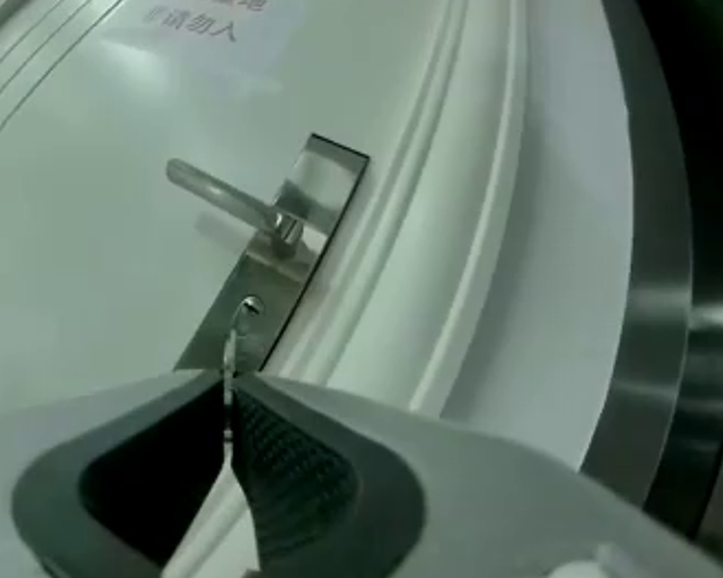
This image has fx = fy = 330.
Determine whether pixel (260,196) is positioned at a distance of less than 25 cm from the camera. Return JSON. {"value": false}
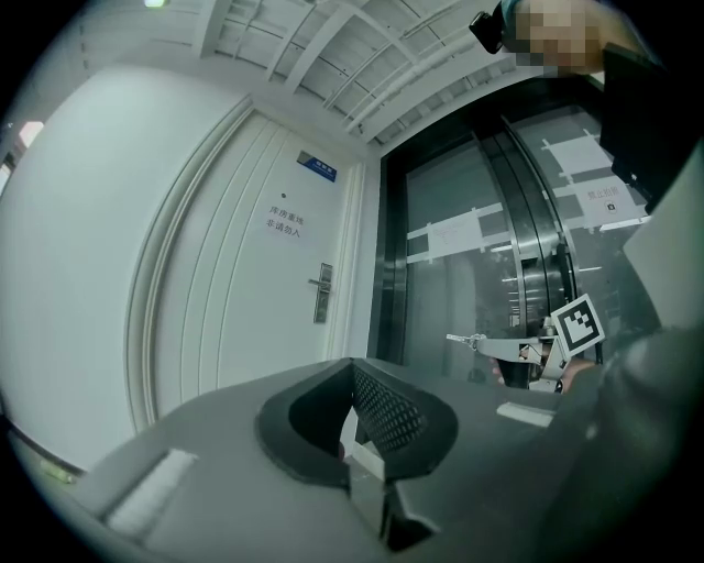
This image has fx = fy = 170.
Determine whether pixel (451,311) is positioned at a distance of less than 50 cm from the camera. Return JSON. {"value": false}
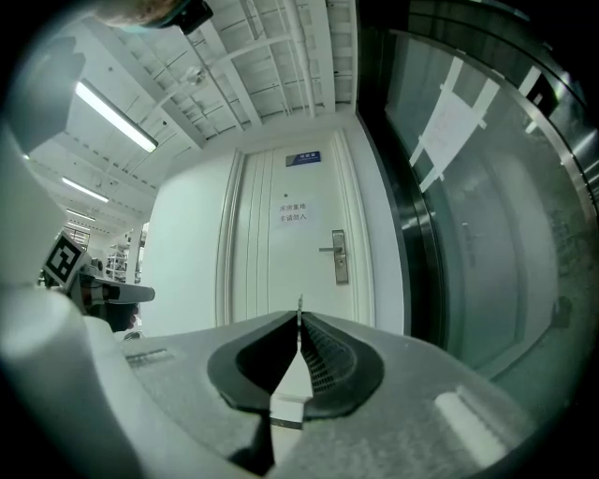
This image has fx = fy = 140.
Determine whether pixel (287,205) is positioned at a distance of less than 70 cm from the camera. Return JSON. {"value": false}
